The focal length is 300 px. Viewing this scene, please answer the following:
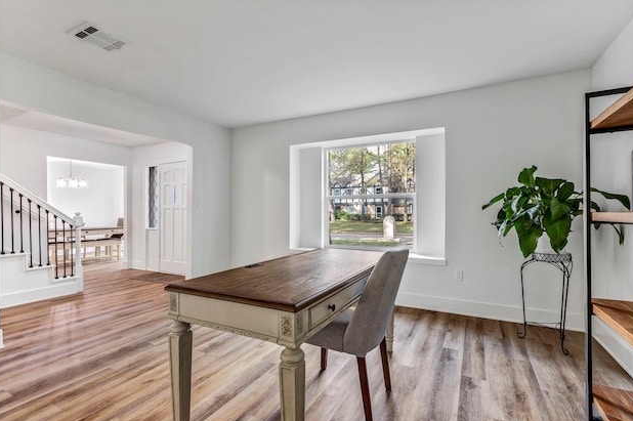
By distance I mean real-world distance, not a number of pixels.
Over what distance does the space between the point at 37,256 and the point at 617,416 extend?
252 inches

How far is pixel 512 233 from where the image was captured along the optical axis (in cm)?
299

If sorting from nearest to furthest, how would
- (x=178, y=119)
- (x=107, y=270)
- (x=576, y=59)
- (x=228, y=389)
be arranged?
(x=228, y=389) < (x=576, y=59) < (x=178, y=119) < (x=107, y=270)

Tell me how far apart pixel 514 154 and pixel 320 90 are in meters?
2.10

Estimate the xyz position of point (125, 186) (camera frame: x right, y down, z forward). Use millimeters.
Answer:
(-3883, -478, 6146)

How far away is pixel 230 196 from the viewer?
4911 mm

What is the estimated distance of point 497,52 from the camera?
2.47 meters

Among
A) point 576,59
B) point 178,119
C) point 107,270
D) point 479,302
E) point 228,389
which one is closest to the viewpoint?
point 228,389

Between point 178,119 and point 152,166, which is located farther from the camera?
point 152,166

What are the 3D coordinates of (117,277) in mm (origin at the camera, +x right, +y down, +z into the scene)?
(-3477, 1163, 5280)

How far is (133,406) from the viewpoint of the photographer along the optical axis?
1.75m

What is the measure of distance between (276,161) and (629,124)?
144 inches

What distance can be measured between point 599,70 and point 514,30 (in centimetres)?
107

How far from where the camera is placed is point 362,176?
4142mm

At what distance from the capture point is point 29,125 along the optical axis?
4.86 m

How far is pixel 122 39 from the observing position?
7.58ft

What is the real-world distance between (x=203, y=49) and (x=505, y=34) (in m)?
2.33

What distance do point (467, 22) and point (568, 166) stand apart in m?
1.76

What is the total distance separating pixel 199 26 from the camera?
214 cm

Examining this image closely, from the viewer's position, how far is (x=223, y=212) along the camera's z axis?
480 centimetres

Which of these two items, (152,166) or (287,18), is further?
(152,166)

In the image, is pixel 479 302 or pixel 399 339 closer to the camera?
pixel 399 339

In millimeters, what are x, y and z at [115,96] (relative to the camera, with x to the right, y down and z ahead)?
(-2207, -1246, 3315)
